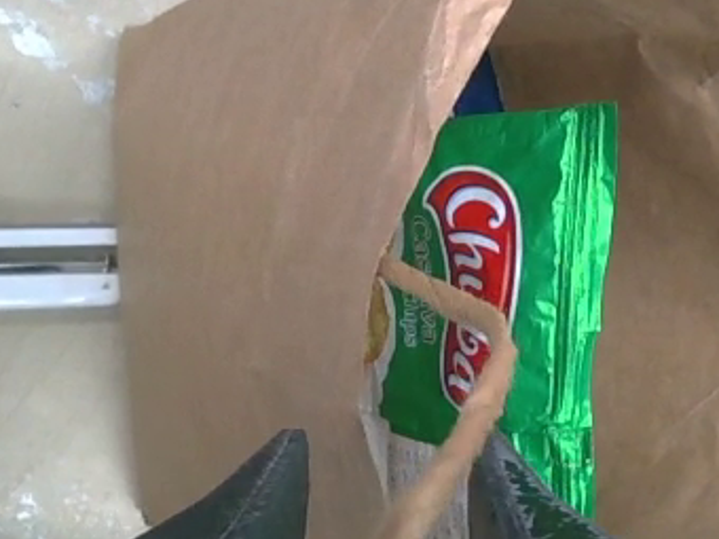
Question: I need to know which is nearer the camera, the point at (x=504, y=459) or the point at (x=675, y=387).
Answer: the point at (x=504, y=459)

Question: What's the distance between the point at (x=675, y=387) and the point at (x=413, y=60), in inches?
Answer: 8.9 inches

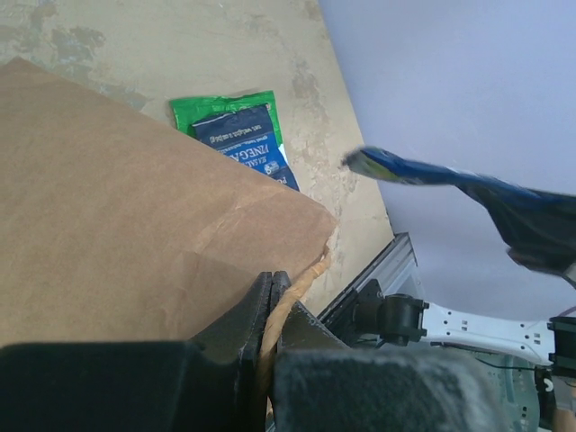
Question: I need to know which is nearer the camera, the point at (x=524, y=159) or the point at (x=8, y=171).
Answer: the point at (x=8, y=171)

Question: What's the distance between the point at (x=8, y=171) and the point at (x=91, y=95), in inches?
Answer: 3.3 inches

